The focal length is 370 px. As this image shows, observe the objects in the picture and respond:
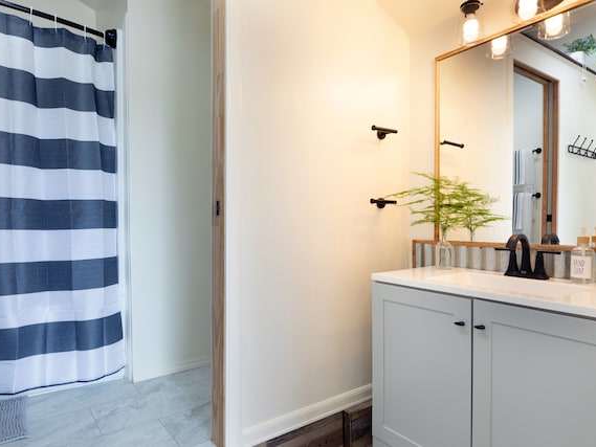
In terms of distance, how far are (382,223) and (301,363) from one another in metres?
0.84

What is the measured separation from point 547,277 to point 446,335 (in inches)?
19.6

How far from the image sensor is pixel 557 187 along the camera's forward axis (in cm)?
149

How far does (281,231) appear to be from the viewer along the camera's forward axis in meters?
1.60

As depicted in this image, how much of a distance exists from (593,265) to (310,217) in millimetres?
1131

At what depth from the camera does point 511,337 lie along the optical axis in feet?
3.69

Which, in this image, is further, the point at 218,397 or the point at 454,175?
the point at 454,175

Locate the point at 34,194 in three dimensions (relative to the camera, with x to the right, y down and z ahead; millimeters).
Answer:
(-1416, -158, 2019)

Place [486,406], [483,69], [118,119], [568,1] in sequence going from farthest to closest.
[118,119], [483,69], [568,1], [486,406]

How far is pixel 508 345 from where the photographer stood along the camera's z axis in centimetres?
113

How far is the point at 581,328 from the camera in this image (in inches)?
38.5

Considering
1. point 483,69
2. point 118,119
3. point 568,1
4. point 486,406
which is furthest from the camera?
point 118,119

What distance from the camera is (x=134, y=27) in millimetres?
2210

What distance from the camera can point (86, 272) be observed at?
215cm

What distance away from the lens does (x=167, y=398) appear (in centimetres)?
204

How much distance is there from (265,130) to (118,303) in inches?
58.6

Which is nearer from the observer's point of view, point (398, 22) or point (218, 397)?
point (218, 397)

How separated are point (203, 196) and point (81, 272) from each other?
86 cm

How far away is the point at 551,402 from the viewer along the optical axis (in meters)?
1.03

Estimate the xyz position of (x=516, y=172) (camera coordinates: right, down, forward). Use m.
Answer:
(0.99, -0.23, 1.63)

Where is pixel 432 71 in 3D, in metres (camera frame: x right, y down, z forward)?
(0.73, -0.83, 1.98)

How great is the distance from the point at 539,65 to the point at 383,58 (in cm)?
74

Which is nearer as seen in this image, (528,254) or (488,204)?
(528,254)
